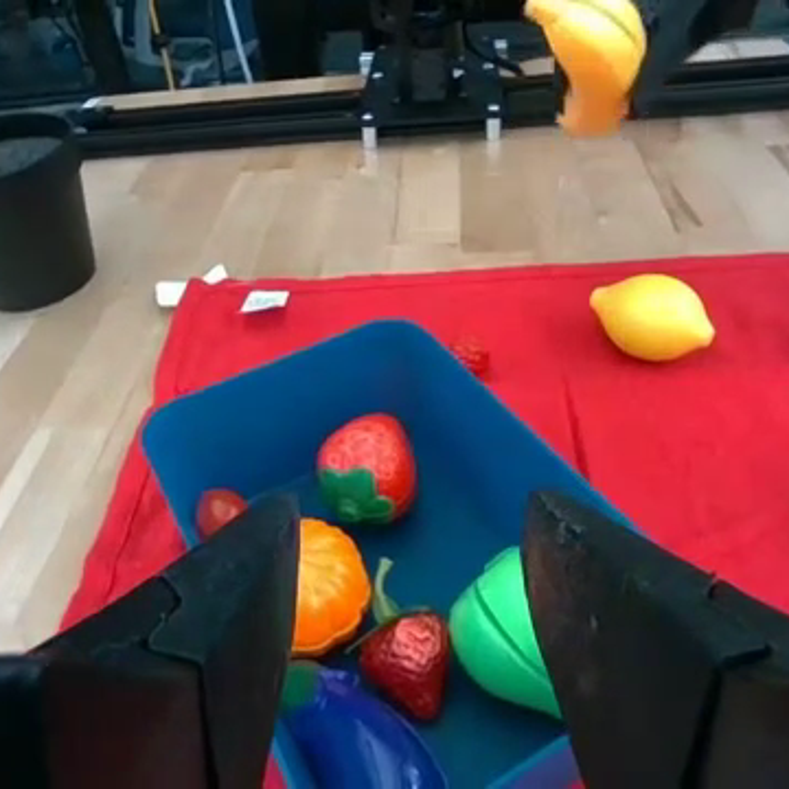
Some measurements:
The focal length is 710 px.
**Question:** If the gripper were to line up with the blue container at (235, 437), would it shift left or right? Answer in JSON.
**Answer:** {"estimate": "left"}

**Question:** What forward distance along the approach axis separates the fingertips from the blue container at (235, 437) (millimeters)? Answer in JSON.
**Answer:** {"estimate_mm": 189}

